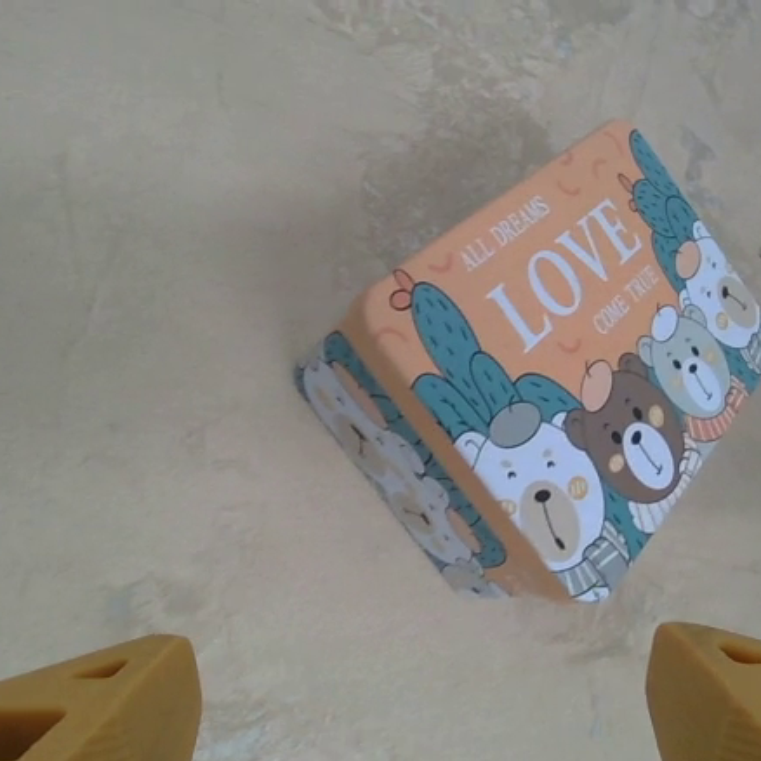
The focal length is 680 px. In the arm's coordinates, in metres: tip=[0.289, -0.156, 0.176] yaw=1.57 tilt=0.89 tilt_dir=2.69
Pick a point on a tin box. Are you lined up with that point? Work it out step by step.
Tin box: at (558, 348)
Where the gripper would land if lowered vertically: (189, 642)
Offset right in the image ≈ 0.102 m
Offset up in the image ≈ 0.101 m
Image right, in the arm's axes = (cos(yaw), sin(yaw)) = (cos(1.57), sin(1.57)) = (0.001, 1.000)
Image up, in the arm's axes = (-sin(yaw), cos(yaw)) = (-1.000, 0.001)
Move = offset right * image right + offset up * image up = 0.102 * (0.001, 1.000) + 0.101 * (-1.000, 0.001) = (-0.101, 0.102) m
New position = tip + move = (0.289, -0.156) + (-0.101, 0.102) = (0.188, -0.054) m
Length of the move = sqrt((-0.101)^2 + 0.102^2) = 0.144 m
Lined up (within 0.02 m)? 0.144 >= 0.02, so no
